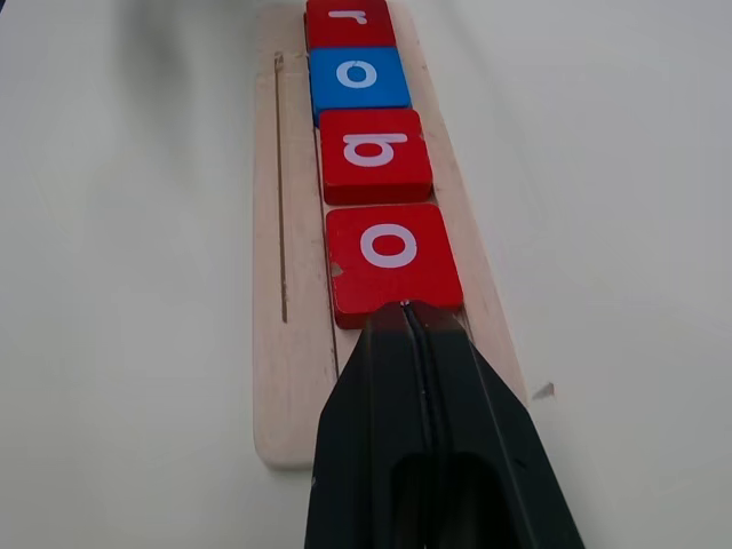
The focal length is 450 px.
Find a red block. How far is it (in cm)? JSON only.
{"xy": [390, 254], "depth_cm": 11.9}
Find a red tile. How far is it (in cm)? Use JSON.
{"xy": [339, 23], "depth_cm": 16.6}
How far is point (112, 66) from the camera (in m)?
0.163
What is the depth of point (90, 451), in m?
0.102
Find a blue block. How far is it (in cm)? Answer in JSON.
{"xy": [349, 77], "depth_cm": 15.2}
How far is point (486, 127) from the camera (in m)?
0.159
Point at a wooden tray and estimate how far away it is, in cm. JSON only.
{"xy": [301, 349], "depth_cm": 11.2}
